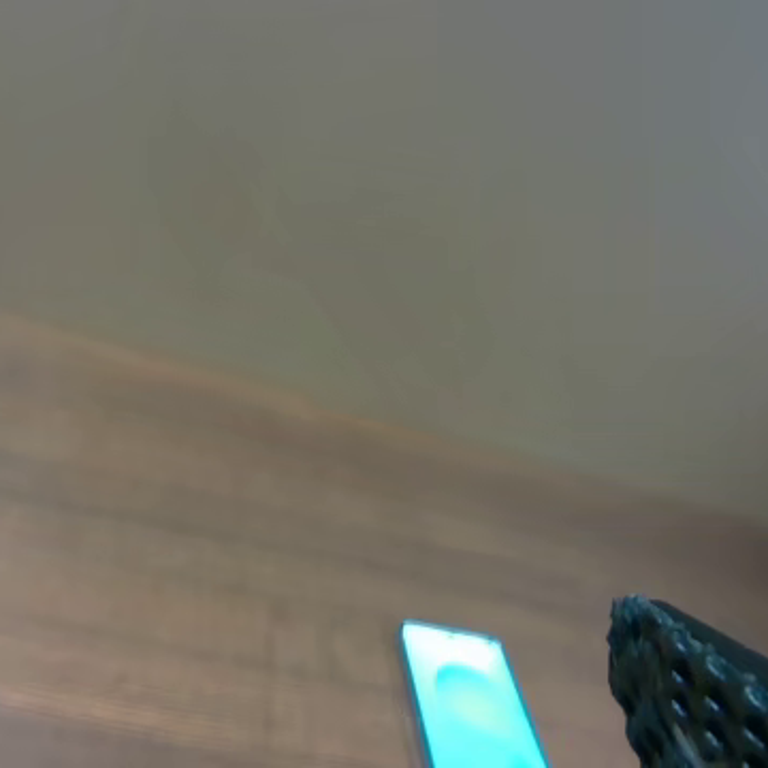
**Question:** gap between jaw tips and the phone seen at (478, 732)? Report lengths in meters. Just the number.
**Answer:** 0.322

